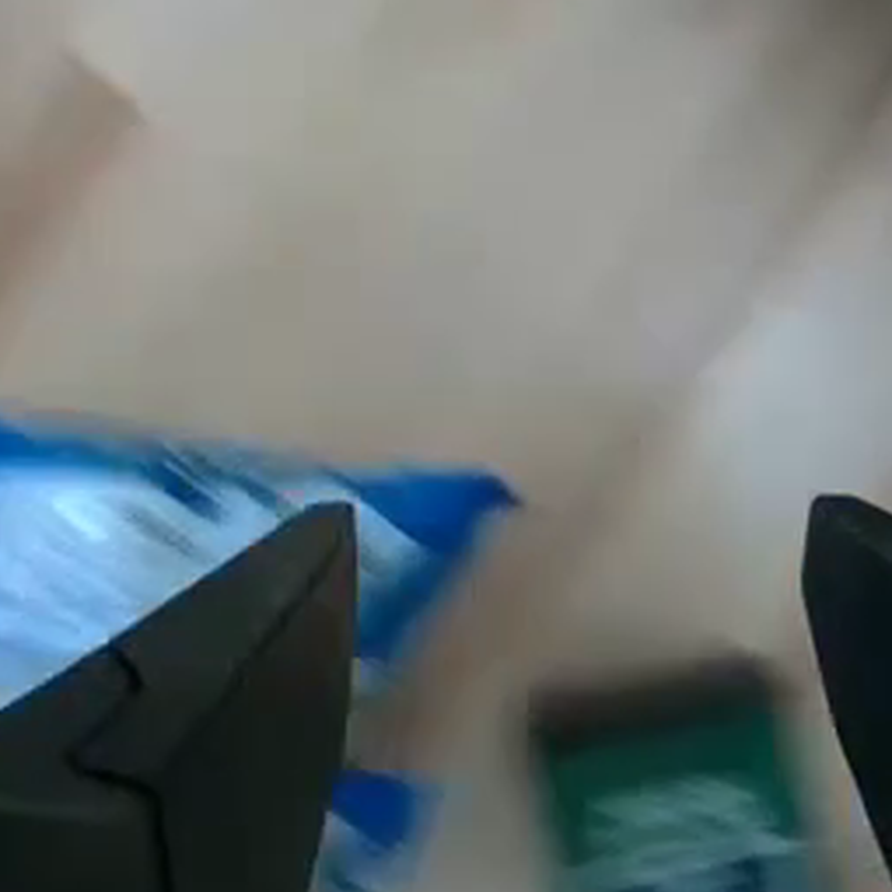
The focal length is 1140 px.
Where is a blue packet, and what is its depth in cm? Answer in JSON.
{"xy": [141, 540], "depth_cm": 23.1}
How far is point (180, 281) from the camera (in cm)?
27.3
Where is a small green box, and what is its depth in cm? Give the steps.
Location: (666, 809)
Endpoints: (553, 847), (805, 805)
Span in the image = sqrt((805 - 553)^2 + (847 - 805)^2) = 255 px
Real span: about 5.4 cm
Depth = focal length * real span / span in the image = 1140 * 5.4 / 255 = 24.1 cm
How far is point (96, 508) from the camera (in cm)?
23.5
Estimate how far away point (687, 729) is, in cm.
24.0
